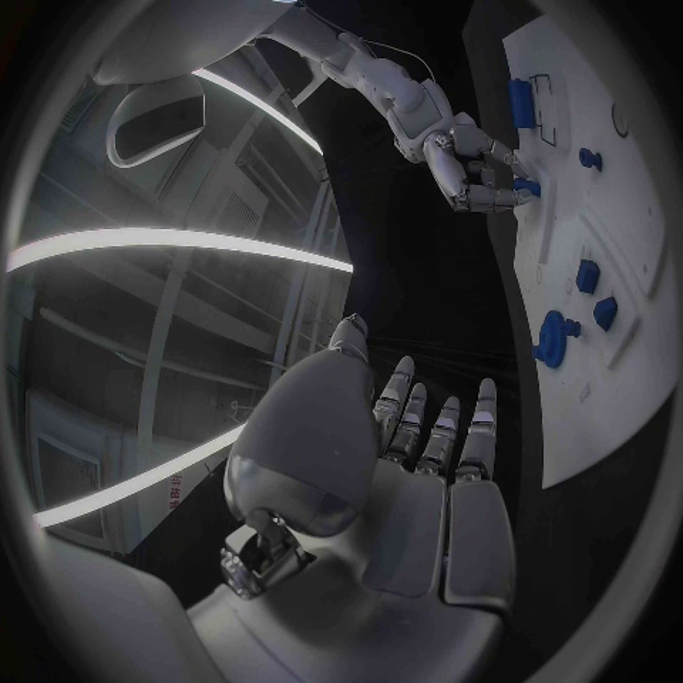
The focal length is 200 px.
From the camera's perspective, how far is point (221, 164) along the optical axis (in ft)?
5.445

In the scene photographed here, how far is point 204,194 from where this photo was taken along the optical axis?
5.322 ft

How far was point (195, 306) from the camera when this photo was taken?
1621 millimetres

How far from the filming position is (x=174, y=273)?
144.6cm

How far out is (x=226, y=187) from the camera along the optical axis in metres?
1.813

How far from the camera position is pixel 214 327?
5.844 ft

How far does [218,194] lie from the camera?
5.750 feet

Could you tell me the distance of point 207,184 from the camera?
161.5 centimetres

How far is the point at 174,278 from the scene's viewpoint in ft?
4.766
